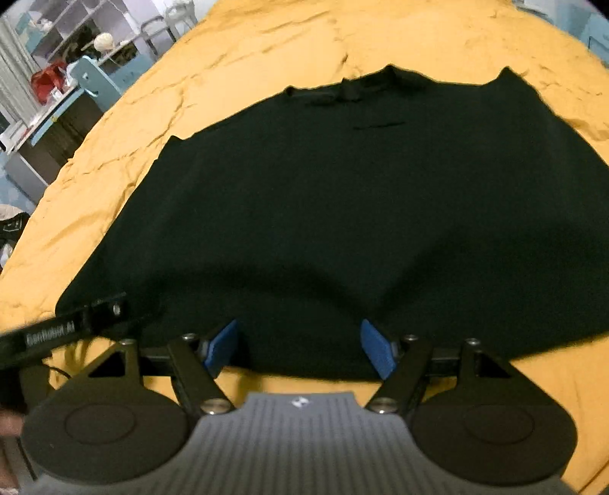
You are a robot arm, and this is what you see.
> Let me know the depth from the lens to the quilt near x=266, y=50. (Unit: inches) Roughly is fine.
21 in, roughly.
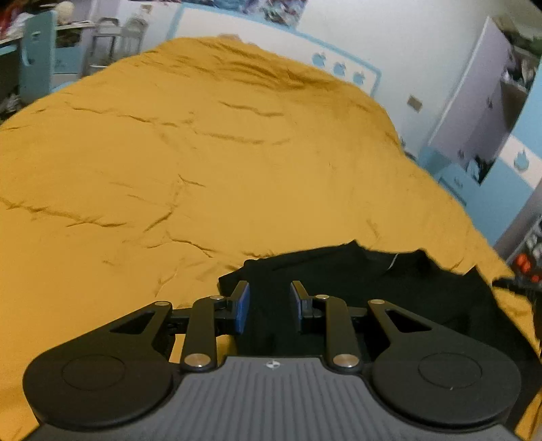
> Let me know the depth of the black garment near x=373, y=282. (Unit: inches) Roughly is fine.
12 in, roughly.
